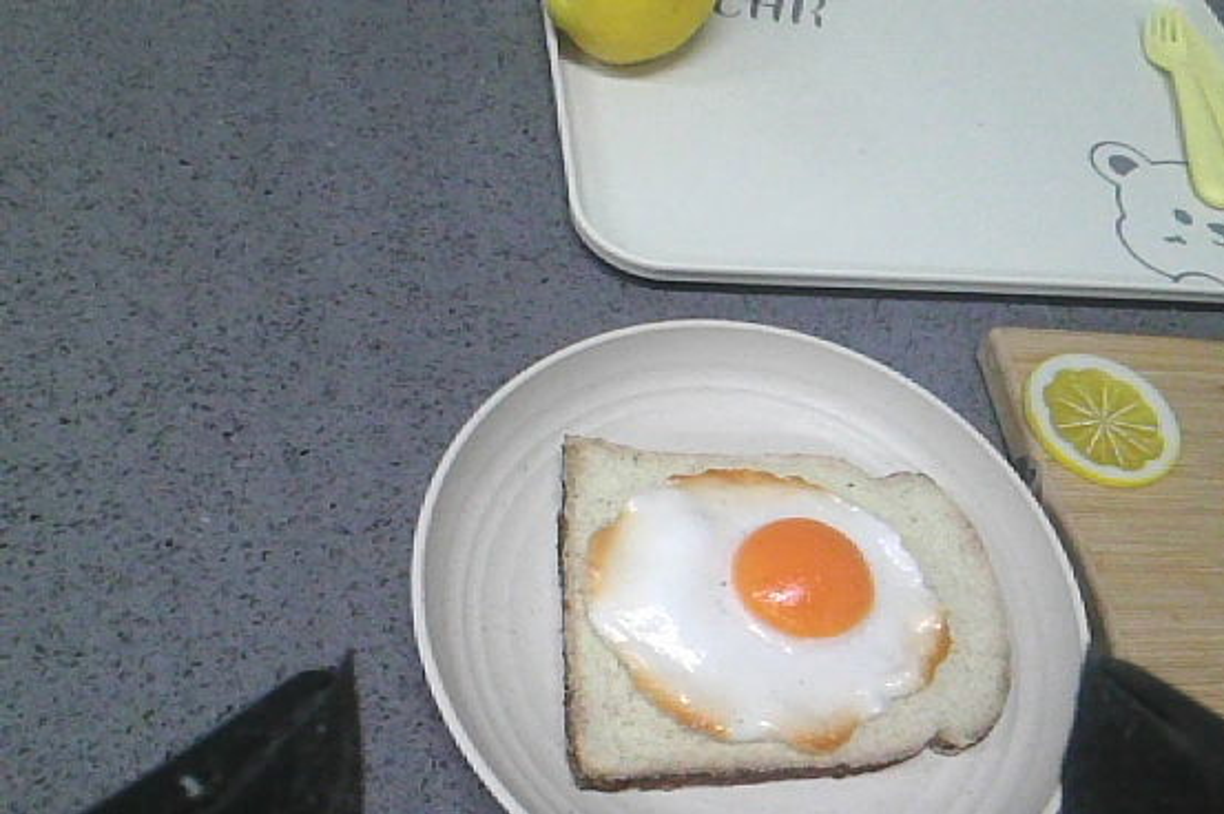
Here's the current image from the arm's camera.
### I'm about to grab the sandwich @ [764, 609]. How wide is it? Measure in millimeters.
133 millimeters

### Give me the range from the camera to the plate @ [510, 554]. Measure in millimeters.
324 millimeters

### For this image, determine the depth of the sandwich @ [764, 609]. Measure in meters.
0.307 meters

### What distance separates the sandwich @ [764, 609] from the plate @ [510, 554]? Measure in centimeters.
7.9 centimeters

